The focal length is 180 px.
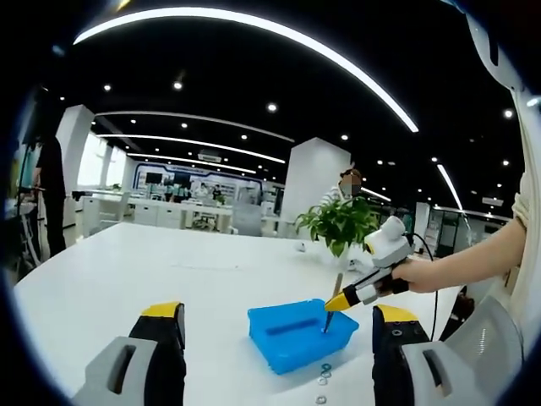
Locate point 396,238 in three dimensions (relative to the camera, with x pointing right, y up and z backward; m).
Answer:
(0.191, -0.031, -0.248)

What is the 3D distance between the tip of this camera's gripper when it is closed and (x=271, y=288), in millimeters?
388

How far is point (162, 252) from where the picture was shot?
1.801 feet

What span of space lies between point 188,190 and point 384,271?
5.12m

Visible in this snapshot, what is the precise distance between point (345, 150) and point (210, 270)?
3.47 metres

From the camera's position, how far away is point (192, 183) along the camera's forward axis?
14.916 ft

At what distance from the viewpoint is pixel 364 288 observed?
9.64 inches

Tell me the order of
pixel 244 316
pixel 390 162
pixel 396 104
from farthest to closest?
pixel 390 162 > pixel 396 104 > pixel 244 316

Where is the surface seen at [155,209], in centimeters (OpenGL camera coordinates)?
(-176.0, 15.2, -204.6)

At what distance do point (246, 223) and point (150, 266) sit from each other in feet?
5.95

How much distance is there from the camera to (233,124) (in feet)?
10.66

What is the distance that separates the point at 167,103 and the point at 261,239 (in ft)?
10.82

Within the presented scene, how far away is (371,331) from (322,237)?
0.49 m

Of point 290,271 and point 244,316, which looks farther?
point 290,271

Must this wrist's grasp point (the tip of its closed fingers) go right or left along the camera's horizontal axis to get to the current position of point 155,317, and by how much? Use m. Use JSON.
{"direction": "left", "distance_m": 0.072}

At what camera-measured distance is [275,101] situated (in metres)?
2.45

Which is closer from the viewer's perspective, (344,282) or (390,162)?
(344,282)

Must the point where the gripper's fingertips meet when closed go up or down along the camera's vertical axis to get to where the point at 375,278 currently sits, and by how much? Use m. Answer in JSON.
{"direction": "down", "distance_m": 0.036}

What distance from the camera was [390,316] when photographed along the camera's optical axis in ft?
0.28

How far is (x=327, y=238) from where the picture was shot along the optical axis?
74.4 centimetres

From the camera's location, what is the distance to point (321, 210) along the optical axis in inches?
31.67

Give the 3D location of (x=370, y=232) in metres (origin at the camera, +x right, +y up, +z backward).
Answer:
(0.395, -0.053, -0.714)

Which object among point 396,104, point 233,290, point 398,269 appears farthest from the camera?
point 396,104

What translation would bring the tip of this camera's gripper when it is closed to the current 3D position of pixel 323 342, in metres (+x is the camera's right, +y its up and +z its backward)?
(0.059, -0.121, -0.096)

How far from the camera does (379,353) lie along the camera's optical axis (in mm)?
62

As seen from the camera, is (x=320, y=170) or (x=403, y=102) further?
(x=320, y=170)

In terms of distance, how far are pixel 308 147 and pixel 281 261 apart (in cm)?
294.3
